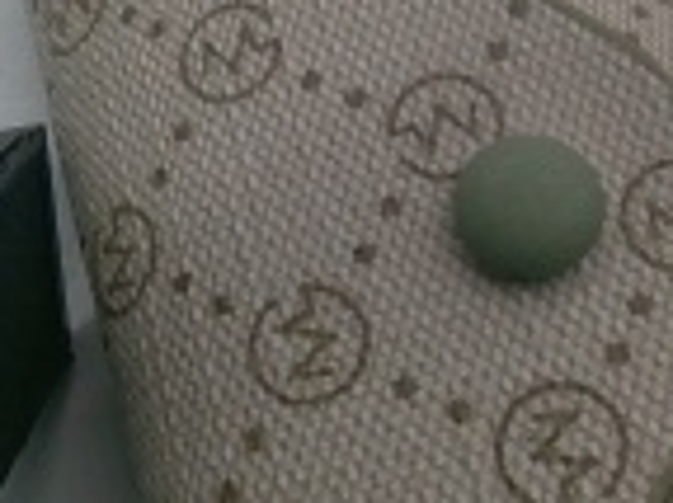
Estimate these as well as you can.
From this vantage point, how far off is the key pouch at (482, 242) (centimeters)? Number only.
6.7

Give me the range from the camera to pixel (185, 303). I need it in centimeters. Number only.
7.4

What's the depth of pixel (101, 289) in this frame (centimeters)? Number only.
8.1

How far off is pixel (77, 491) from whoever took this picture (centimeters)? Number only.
9.8

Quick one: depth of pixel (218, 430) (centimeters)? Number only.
7.0

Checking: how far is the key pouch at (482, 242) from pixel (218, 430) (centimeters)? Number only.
2.2

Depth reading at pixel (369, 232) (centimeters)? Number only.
7.1

